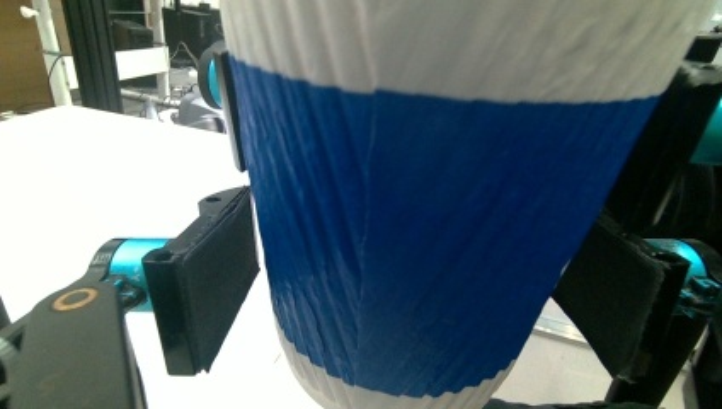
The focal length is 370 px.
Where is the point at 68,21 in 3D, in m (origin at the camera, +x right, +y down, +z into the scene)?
(-0.824, -0.516, 1.035)

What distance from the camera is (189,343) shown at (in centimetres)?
7.1

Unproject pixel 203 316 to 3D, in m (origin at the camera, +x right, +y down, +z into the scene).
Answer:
(-0.032, 0.022, 0.074)

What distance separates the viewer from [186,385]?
197mm

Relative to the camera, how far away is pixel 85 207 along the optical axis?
1.057 ft

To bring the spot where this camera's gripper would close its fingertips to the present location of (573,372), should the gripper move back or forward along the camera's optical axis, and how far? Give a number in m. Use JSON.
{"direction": "forward", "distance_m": 0.129}

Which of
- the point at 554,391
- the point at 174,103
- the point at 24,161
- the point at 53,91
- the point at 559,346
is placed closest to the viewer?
the point at 554,391

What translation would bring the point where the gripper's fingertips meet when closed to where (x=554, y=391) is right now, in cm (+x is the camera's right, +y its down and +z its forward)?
(11.0, 10.9, 11.4)

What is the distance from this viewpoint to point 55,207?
315 millimetres

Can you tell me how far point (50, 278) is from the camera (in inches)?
9.72

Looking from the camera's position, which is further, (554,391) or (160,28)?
(160,28)

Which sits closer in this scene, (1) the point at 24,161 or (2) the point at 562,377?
(2) the point at 562,377

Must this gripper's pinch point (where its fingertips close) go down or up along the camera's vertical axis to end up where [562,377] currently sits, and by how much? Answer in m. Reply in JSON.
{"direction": "down", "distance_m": 0.105}

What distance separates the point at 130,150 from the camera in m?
0.435

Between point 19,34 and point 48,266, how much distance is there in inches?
87.50

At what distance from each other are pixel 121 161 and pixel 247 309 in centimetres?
27.3

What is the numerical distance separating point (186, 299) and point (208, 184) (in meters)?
0.352

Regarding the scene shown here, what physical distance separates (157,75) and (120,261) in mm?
2816

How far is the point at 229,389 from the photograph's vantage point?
200 millimetres

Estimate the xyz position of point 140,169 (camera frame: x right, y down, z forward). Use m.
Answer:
(-0.240, -0.038, 0.399)

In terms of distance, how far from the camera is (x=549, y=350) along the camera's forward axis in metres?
0.256

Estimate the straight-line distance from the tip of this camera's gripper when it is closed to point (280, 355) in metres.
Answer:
0.151

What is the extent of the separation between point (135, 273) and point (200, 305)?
1.5cm

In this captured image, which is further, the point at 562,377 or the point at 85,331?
the point at 562,377

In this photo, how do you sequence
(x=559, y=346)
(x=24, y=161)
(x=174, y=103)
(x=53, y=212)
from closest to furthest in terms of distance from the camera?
(x=559, y=346) < (x=53, y=212) < (x=24, y=161) < (x=174, y=103)

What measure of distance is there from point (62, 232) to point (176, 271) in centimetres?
30.2

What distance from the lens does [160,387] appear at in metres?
0.194
